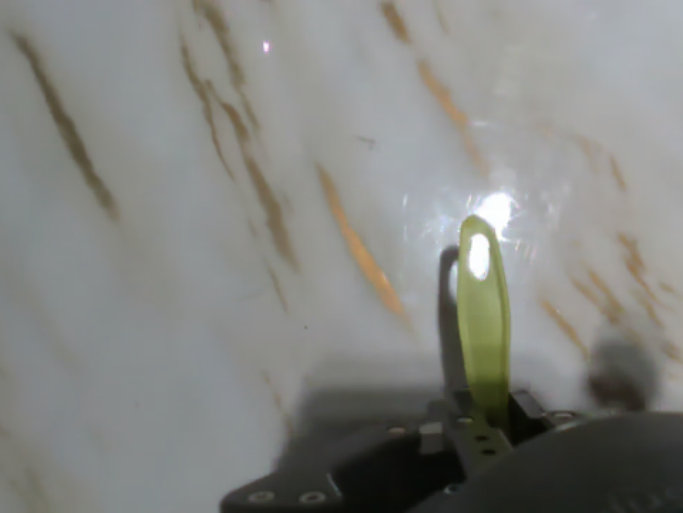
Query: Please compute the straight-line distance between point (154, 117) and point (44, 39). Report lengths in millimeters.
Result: Estimated: 57 mm.
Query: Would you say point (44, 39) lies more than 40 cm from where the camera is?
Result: no
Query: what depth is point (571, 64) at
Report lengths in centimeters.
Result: Somewhere near 25.3 cm.
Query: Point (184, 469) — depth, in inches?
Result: Maybe 10.0 in.
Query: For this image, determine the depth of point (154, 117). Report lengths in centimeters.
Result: It's 26.7 cm away.
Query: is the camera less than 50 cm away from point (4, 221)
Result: yes
